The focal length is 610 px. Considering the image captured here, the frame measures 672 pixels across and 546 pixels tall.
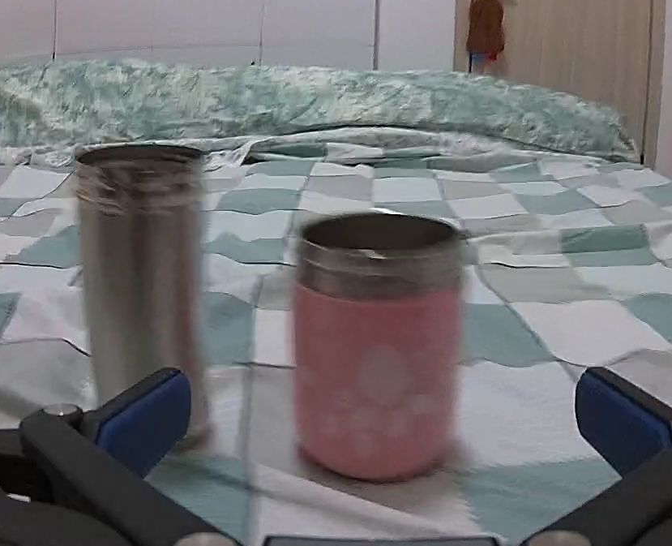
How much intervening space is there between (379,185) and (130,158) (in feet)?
2.167

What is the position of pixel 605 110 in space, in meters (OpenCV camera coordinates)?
(0.610, -0.363, 1.246)

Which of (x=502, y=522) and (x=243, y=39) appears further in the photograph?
(x=243, y=39)

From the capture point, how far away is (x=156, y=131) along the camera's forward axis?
1.110m

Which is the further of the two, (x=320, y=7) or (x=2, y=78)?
(x=320, y=7)

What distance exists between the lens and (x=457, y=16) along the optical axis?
2155mm

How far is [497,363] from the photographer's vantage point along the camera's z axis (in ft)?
1.252

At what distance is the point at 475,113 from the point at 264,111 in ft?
1.318

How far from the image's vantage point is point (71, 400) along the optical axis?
321mm

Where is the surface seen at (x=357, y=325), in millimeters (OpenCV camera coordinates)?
(9, 22, 249)

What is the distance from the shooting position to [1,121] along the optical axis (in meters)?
1.115

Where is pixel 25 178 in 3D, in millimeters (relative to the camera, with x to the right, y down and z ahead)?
(-515, -146, 900)

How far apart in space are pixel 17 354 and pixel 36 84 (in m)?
1.070

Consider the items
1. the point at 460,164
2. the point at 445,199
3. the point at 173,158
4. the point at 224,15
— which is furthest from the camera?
the point at 224,15

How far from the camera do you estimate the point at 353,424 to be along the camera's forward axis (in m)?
0.264

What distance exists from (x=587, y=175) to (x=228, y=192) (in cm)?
58.3

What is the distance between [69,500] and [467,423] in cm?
26.7

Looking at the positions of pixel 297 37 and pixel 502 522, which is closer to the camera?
pixel 502 522

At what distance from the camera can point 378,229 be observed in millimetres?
285

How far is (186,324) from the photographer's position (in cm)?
28.4

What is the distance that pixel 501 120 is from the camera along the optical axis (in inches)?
43.77

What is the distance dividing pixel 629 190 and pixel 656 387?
0.583m

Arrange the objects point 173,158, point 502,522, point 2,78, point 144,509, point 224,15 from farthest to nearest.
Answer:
point 224,15 → point 2,78 → point 173,158 → point 502,522 → point 144,509
